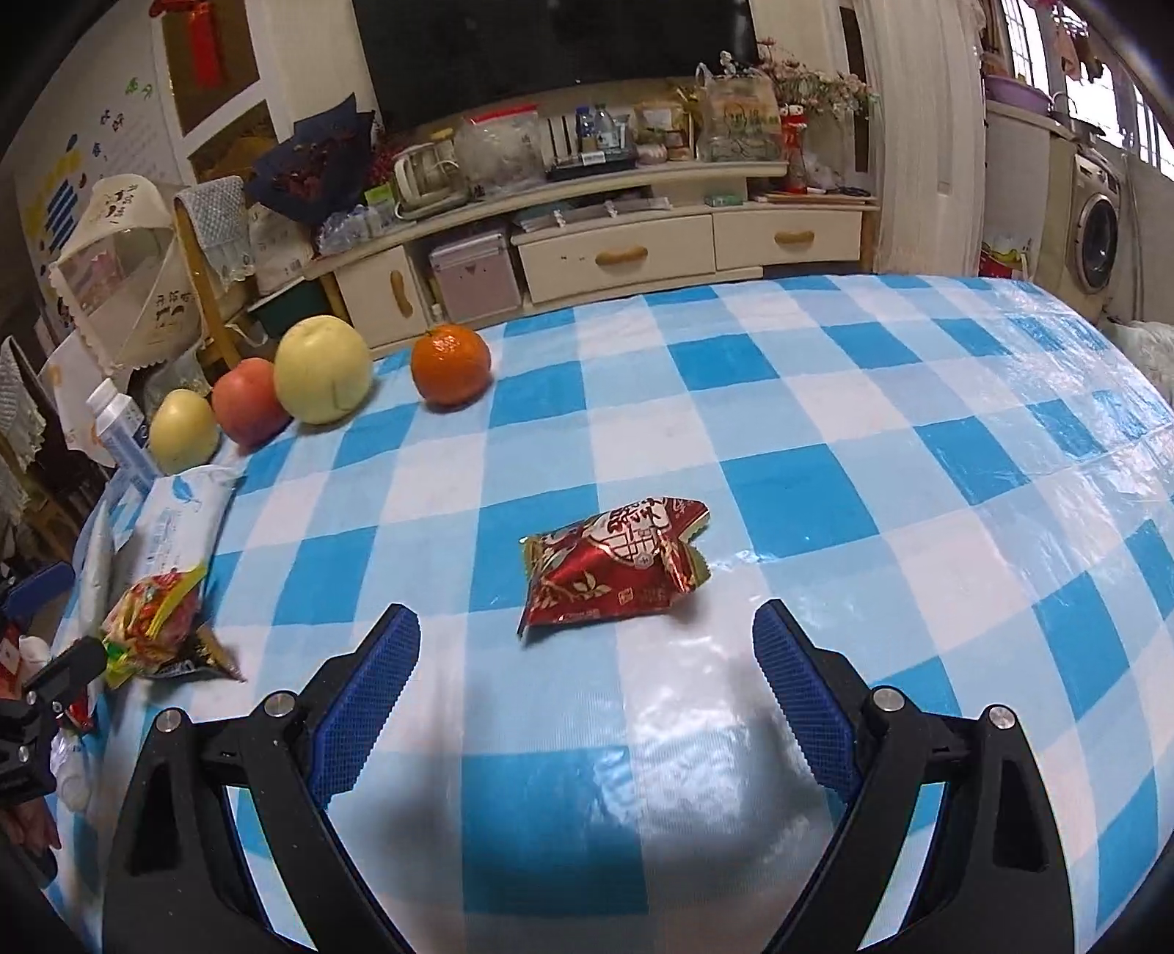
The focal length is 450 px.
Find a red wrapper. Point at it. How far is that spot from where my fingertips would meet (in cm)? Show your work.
Where the fingertips would meet: at (594, 610), depth ≈ 12.9 cm
Red wrapper: at (617, 564), depth ≈ 14.4 cm
Ahead = object depth - fingertip depth = 14.4 - 12.9 = 1.5 cm
Right of the fingertips ≈ 0.7 cm
Down from the fingertips ≈ -1.1 cm
Total distance = sqrt(ahead^2 + right^2 + down^2) = sqrt(1.5^2 + 0.7^2 + (-1.1)^2) = 2.0 cm
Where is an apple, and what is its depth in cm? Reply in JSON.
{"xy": [246, 405], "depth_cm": 27.6}
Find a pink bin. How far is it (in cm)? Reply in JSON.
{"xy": [475, 269], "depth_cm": 110.1}
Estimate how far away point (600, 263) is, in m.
1.16
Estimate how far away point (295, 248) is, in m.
1.09
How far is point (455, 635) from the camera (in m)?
0.16
